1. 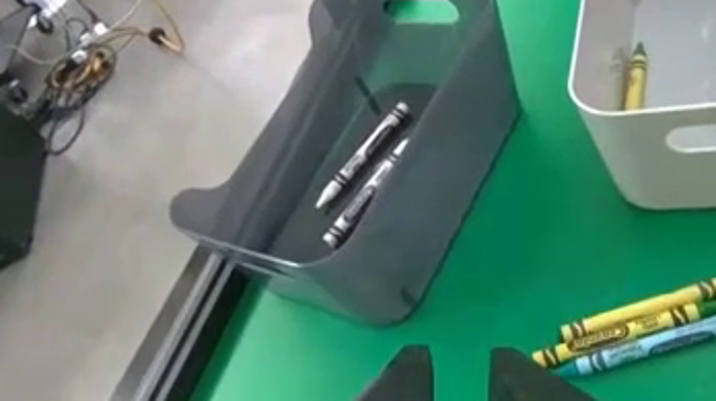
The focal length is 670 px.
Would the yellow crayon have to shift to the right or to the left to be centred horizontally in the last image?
left

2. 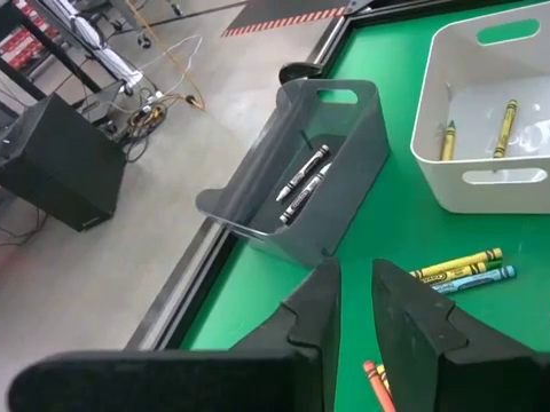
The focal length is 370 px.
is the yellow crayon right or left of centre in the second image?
right

